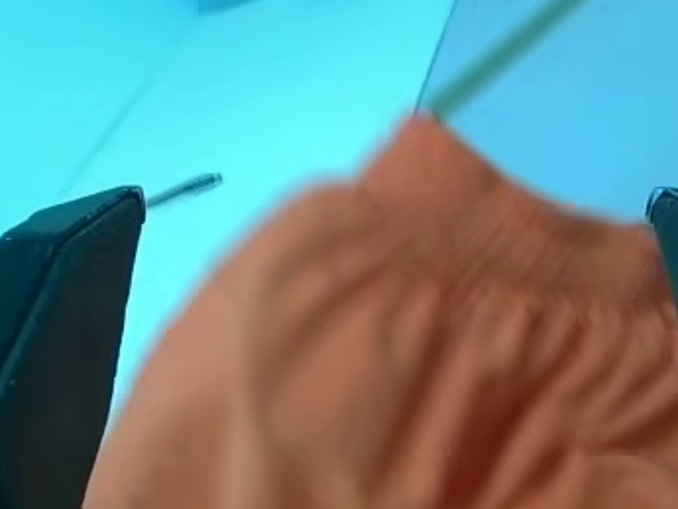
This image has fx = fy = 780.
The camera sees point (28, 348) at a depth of 7 cm.
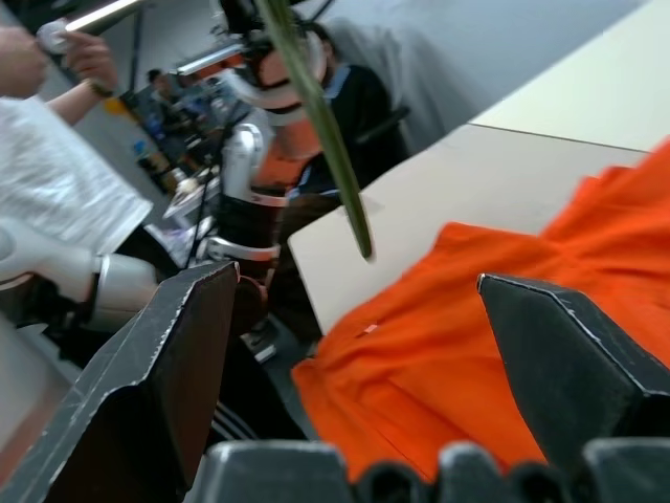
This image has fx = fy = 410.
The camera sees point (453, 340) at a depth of 33 cm.
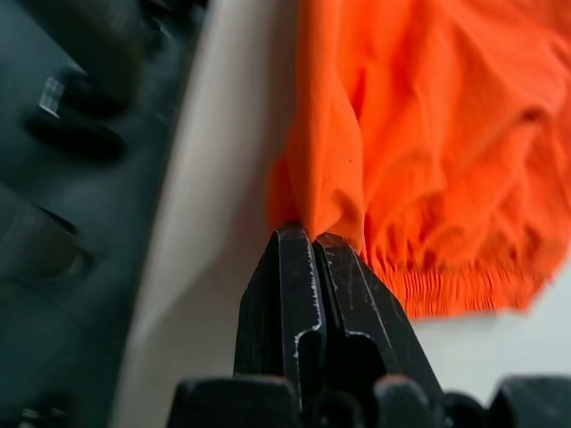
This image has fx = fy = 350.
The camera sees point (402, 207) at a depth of 12 cm.
